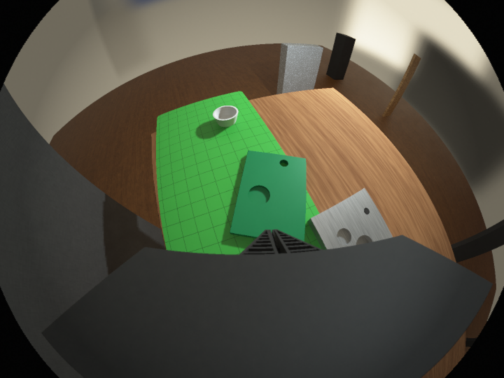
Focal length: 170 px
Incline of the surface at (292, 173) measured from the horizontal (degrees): 0°
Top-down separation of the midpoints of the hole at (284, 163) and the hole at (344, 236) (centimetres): 17.3 cm
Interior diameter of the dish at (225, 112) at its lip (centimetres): 5.3 cm
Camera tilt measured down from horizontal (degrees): 62°
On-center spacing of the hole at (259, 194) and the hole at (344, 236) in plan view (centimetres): 16.1 cm
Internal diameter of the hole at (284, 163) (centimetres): 1.7 cm
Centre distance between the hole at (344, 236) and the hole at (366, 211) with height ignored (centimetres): 7.3 cm
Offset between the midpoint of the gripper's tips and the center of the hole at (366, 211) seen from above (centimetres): 20.3 cm
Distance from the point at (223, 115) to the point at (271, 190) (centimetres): 24.2 cm
